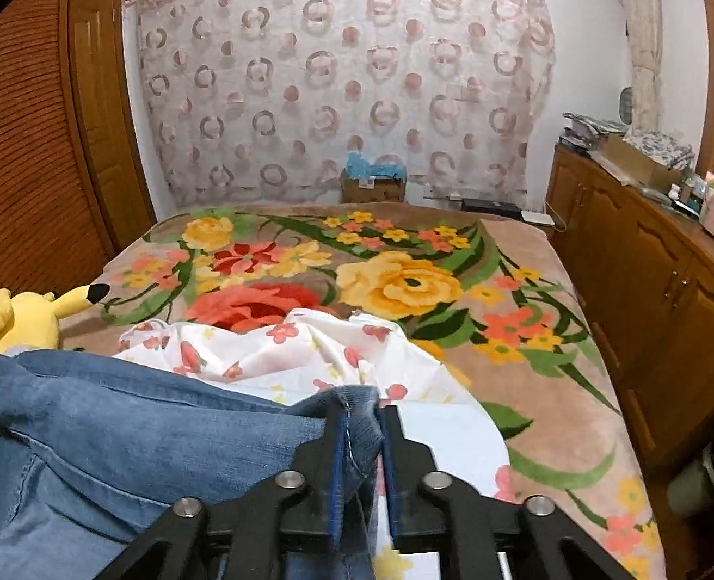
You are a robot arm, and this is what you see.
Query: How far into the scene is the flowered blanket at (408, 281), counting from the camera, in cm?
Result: I'd estimate 77.1 centimeters.
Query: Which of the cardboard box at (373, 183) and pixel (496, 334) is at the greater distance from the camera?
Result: The cardboard box at (373, 183) is further away.
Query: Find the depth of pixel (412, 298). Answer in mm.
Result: Around 714 millimeters.
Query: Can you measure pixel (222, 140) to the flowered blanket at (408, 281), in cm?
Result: Roughly 150.1 centimeters in a straight line.
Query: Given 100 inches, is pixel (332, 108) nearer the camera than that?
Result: yes
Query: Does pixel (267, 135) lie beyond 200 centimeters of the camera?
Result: no
